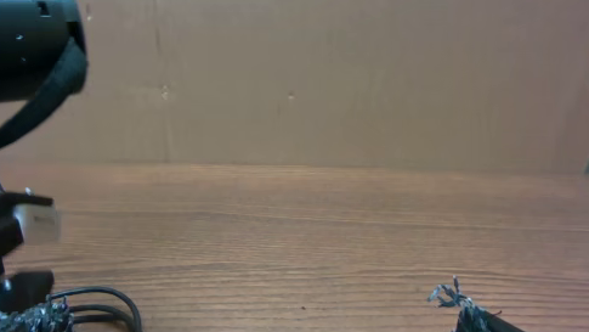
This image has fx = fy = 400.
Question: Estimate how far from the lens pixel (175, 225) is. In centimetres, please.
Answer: 46.1

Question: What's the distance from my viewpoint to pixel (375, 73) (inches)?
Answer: 23.2

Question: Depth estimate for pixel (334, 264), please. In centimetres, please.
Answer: 40.7

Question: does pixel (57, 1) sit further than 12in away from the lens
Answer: no

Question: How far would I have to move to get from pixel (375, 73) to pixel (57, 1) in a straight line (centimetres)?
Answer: 48.1

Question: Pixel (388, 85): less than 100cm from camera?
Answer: yes

